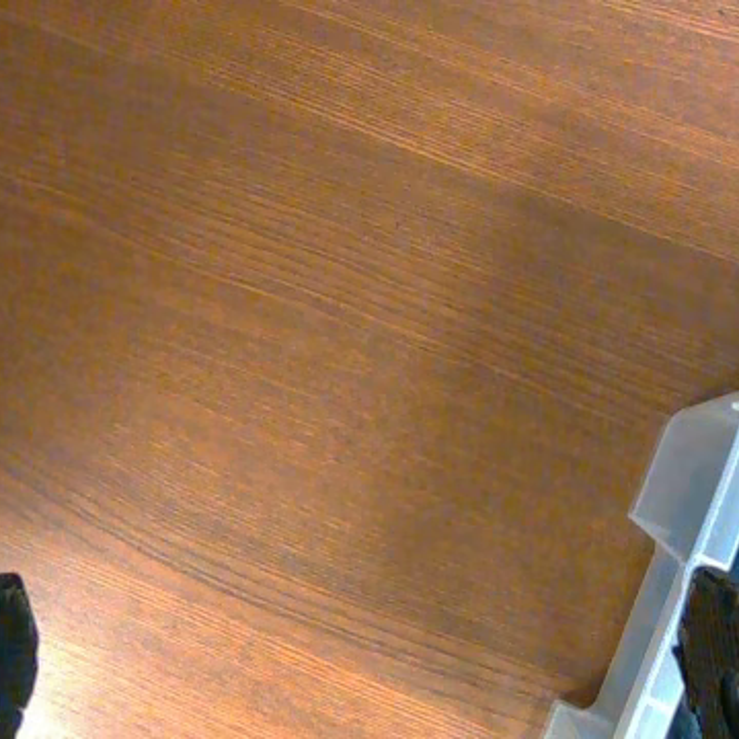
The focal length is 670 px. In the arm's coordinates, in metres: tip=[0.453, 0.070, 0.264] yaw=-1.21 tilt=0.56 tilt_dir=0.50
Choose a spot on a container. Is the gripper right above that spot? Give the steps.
Container: pixel (633, 707)
Spot straight below the gripper: (402, 483)
Offset right in the image ≈ 0.081 m
Offset up in the image ≈ -0.066 m
Image right, in the arm's axes = (cos(yaw), sin(yaw)) = (cos(-1.21), sin(-1.21)) = (0.353, -0.936)
Image up, in the arm's axes = (-sin(yaw), cos(yaw)) = (0.936, 0.353)
Move = offset right × image right + offset up × image up = 0.081 × (0.353, -0.936) + (-0.066) × (0.936, 0.353) = (-0.033, -0.099) m
New position = tip + move = (0.453, 0.070) + (-0.033, -0.099) = (0.420, -0.029) m
Distance to move = √((-0.033)² + (-0.099)²) = 0.104 m
Lined up (within 0.02 m)? 0.104 ≥ 0.02, so no
